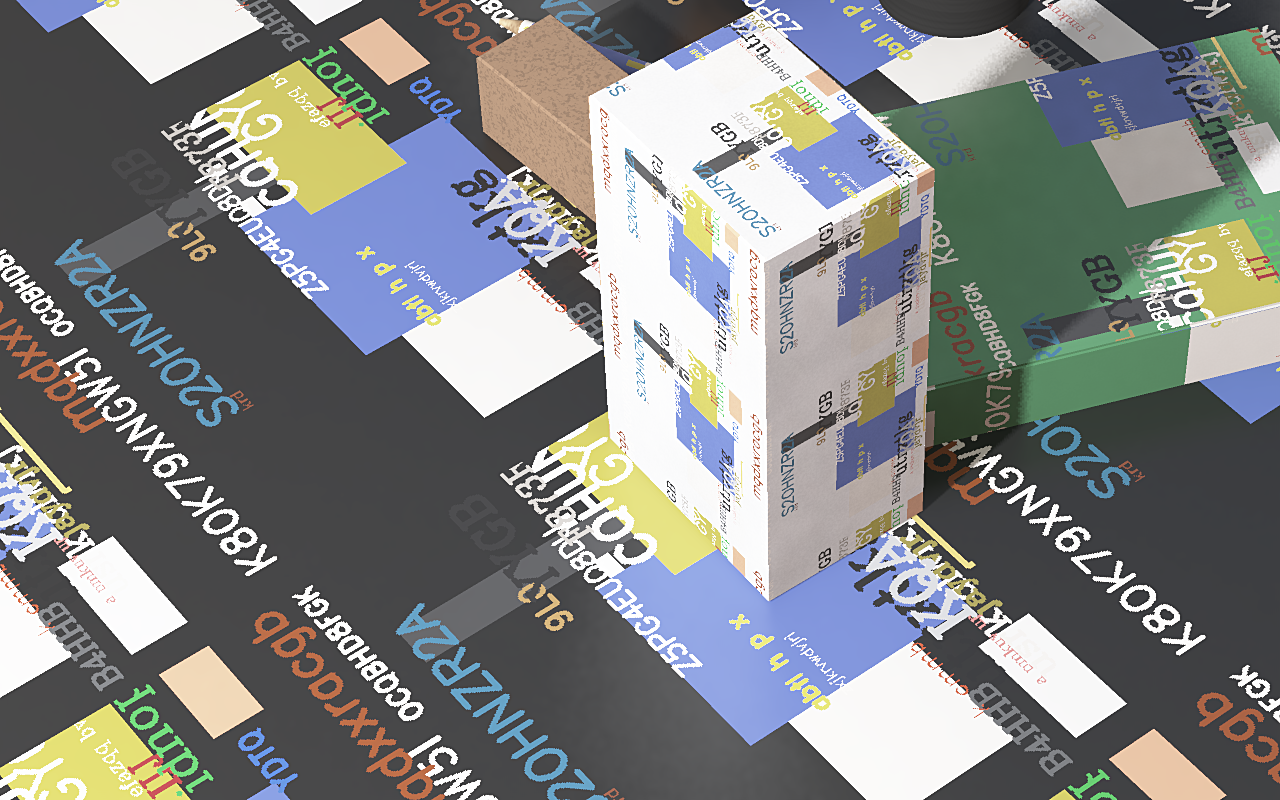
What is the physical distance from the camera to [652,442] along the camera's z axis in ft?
3.904

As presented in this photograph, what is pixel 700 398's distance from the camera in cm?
113.9

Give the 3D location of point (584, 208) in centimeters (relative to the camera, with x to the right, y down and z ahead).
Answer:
(-2.0, -6.9, 129.1)

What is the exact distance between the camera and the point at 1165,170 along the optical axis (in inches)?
49.46

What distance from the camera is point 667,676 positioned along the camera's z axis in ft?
3.779

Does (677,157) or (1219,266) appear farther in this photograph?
(1219,266)

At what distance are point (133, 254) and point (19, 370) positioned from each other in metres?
0.065

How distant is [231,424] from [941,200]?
25.9 centimetres

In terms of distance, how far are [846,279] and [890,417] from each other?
0.255 feet

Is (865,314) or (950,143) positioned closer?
(865,314)

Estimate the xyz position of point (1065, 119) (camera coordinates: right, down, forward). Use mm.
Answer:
(152, -100, 1275)

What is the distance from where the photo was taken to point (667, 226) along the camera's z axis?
1.098 m

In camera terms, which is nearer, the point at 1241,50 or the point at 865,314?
the point at 865,314

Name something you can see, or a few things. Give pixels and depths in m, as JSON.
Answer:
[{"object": "book", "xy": [1100, 232], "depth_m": 1.237}]

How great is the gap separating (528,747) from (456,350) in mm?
175

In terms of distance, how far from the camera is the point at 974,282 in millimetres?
1223

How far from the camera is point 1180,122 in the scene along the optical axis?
1.272 metres

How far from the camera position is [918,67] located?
52.73 inches
